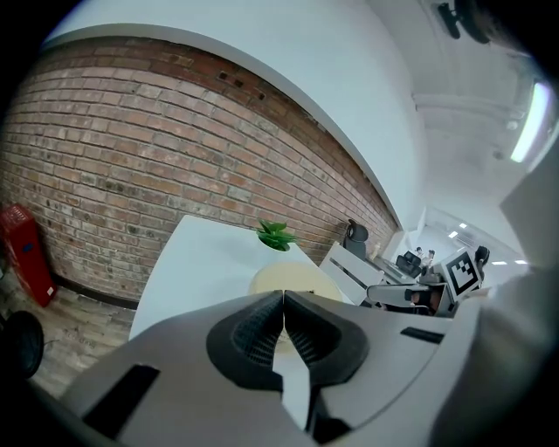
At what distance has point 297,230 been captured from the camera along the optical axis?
0.894 meters

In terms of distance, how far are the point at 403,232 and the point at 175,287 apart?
319.1 centimetres

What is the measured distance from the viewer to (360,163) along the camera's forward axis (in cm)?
83.5

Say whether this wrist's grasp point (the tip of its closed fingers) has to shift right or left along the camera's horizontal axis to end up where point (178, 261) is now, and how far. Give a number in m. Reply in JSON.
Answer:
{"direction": "left", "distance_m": 0.274}

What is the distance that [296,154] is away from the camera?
26.40 inches

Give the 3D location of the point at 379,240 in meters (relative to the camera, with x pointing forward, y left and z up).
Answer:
(1.834, -1.574, -0.251)

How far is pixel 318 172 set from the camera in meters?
0.785

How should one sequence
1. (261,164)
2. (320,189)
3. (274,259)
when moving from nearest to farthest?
(274,259) → (261,164) → (320,189)

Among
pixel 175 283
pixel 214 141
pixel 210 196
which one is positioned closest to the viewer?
pixel 175 283

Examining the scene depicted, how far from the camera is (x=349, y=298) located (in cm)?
69.0

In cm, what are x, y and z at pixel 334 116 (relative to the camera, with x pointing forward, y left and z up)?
(52.4, -26.2, 54.3)

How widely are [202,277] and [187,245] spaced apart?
13.7 centimetres

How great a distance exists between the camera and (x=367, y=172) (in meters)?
0.900

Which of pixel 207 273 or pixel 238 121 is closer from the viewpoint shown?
pixel 207 273

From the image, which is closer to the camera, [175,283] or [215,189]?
[175,283]

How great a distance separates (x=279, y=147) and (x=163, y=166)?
0.539m

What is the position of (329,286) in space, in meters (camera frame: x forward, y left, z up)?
(0.236, -0.094, -0.121)

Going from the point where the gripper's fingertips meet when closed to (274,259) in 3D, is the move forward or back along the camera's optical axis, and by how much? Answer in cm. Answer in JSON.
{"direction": "forward", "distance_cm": 27.1}

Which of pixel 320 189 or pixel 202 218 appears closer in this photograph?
pixel 202 218

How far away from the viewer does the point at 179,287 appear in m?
0.224

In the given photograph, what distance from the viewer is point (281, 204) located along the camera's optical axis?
0.756 metres

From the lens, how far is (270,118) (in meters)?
0.532

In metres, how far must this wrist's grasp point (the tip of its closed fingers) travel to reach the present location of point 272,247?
0.283

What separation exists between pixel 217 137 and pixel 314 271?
2.033ft

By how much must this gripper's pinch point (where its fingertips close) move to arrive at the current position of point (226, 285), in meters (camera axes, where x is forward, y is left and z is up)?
(0.189, 0.145, -0.097)

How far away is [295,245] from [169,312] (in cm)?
66.0

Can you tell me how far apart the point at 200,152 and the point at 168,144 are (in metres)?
0.143
